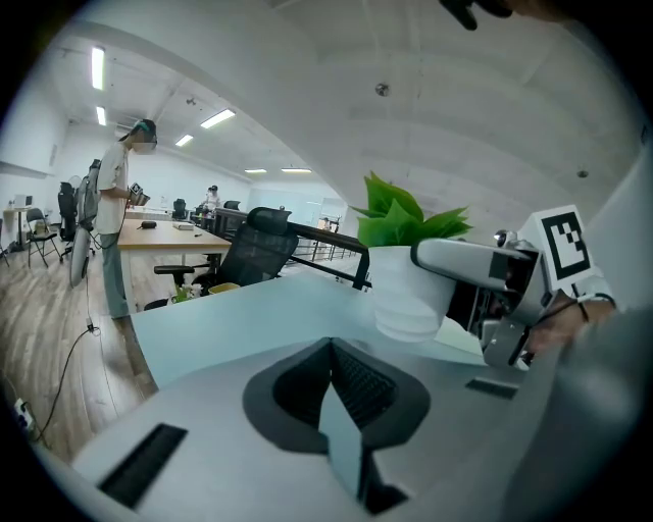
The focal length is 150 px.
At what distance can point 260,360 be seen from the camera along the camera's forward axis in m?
0.241

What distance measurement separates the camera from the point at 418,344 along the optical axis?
1.320 feet

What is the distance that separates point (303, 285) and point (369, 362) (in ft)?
1.956

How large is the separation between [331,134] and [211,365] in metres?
3.388

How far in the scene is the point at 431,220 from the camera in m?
0.133

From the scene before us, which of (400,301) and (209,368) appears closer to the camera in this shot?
(400,301)

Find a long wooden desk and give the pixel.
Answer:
(168,237)

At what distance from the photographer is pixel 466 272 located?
0.300 feet

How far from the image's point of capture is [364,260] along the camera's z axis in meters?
0.855

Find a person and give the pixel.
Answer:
(112, 192)

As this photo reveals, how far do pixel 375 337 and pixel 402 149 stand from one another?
13.922 ft

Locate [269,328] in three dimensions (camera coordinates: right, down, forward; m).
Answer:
(-0.133, 0.155, 0.335)

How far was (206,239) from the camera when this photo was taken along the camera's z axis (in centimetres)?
103.1

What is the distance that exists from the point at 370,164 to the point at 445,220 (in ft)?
16.114

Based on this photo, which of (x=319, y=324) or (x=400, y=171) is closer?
(x=319, y=324)

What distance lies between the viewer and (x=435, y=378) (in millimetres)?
266

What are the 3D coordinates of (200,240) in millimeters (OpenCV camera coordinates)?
(-938, -176, 957)

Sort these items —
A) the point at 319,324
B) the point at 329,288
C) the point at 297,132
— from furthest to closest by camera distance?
1. the point at 297,132
2. the point at 329,288
3. the point at 319,324

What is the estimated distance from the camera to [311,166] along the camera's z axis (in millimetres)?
2587
